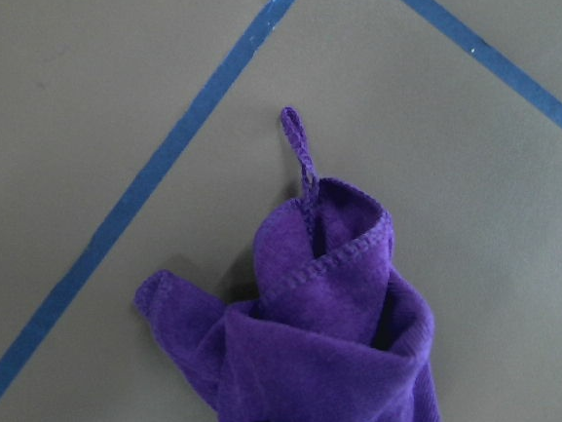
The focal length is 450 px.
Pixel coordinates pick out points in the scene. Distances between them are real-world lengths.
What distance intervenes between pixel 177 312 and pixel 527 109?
195 millimetres

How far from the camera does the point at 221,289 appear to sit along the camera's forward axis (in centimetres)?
21.2

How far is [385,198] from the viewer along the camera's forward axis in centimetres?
21.9

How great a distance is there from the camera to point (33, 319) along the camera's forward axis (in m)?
0.202

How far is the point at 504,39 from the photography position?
0.736ft

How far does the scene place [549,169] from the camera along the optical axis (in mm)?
228

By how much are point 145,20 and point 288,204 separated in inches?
4.25

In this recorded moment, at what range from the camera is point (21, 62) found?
20.0 cm

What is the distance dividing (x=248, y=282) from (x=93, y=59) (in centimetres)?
12.5

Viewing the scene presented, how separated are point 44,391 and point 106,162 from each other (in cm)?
10.8

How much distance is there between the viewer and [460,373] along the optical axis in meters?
0.226

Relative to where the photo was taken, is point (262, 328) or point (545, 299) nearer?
point (262, 328)

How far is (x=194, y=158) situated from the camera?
0.685 ft

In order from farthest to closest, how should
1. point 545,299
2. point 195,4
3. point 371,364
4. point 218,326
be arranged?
point 545,299 > point 195,4 > point 218,326 > point 371,364

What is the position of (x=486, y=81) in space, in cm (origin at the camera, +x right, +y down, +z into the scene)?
(10.2, -6.4, 22.4)

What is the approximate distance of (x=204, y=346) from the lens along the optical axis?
0.602 ft

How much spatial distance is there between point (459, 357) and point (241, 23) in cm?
19.3

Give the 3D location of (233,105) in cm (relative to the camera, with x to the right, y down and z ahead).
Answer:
(-2.2, -4.9, 21.0)

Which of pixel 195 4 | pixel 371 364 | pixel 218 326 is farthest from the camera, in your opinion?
pixel 195 4

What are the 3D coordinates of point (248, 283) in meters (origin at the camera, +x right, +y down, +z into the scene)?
(-0.015, 0.034, 0.213)

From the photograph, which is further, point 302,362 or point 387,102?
point 387,102

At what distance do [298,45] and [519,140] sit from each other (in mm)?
120

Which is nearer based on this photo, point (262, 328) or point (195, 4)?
point (262, 328)
